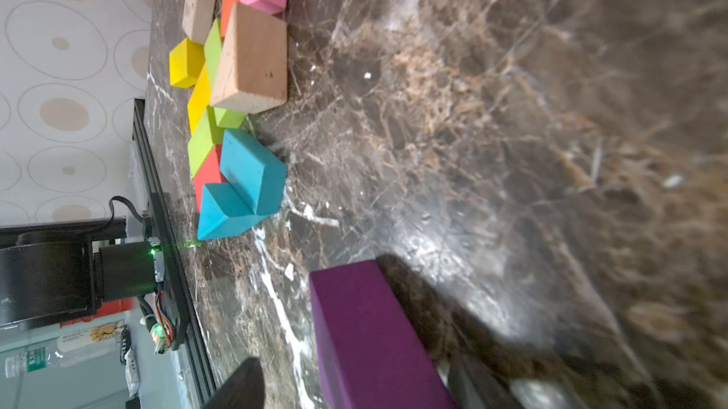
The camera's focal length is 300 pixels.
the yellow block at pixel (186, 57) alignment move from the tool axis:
14.8 cm left, 7.6 cm up
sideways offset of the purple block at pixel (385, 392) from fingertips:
0.7 cm right
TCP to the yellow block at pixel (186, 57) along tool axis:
21.4 cm
